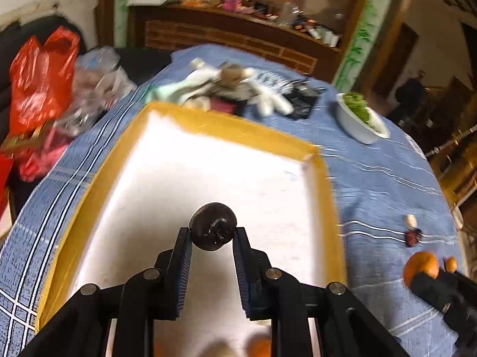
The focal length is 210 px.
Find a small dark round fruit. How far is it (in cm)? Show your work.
Pixel: (212, 226)
Edge pixels: (199, 208), (224, 244)
Span in pixels = √((224 − 199)² + (244 − 208)²) = 44 px
Real span ≈ 2.5 cm
Depth = focal length × real span ÷ span in pixels = 210 × 2.5 ÷ 44 = 11.9 cm
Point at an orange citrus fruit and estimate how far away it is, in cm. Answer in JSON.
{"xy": [260, 354], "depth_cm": 12.2}
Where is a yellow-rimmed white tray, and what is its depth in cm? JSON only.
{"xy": [323, 174], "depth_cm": 22.9}
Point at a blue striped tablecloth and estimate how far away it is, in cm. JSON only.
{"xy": [381, 188], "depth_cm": 28.8}
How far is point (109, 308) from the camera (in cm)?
6.5
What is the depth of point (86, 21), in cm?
96.5
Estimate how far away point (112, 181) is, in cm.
19.4
